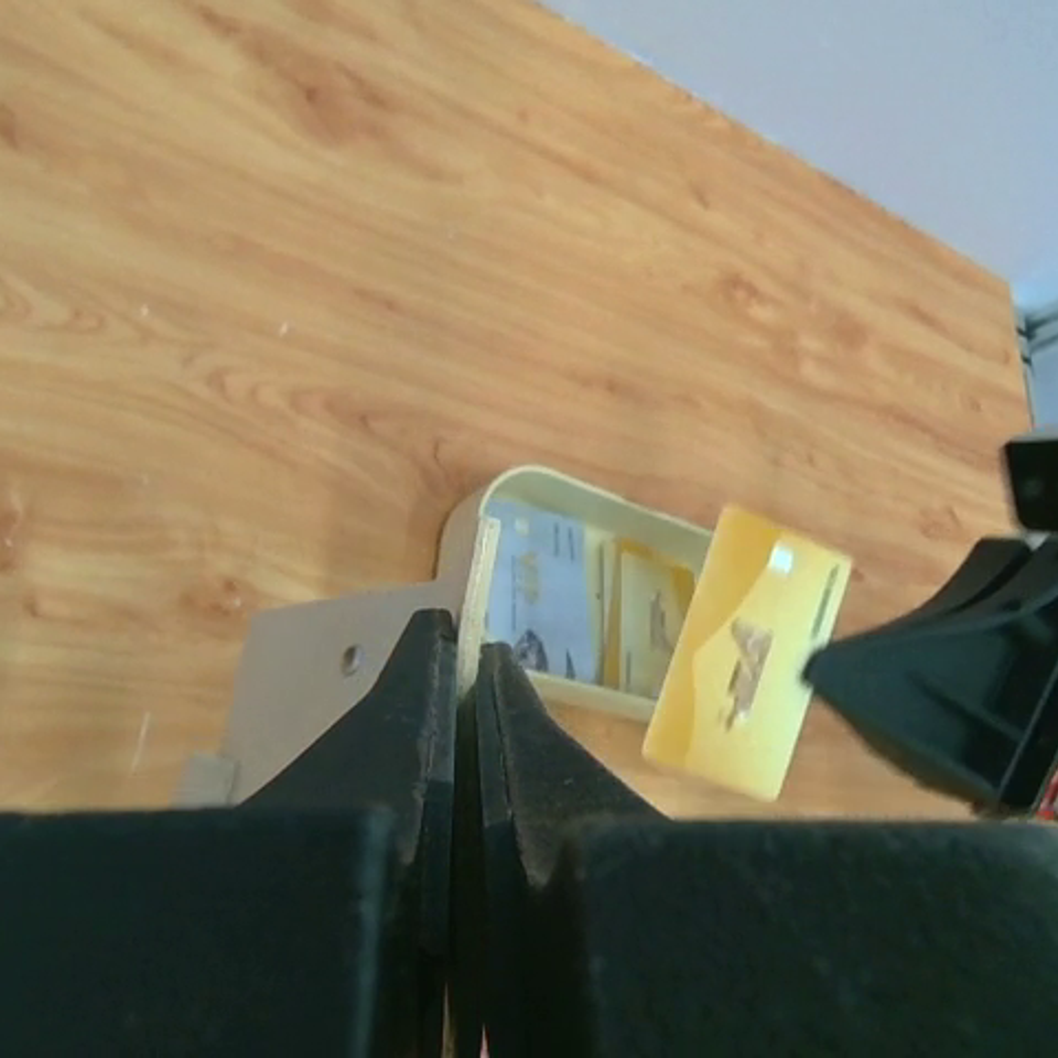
Measure longest side of the yellow-orange card at (770, 585). (in centimeters) Round it. I'd say 9 cm.
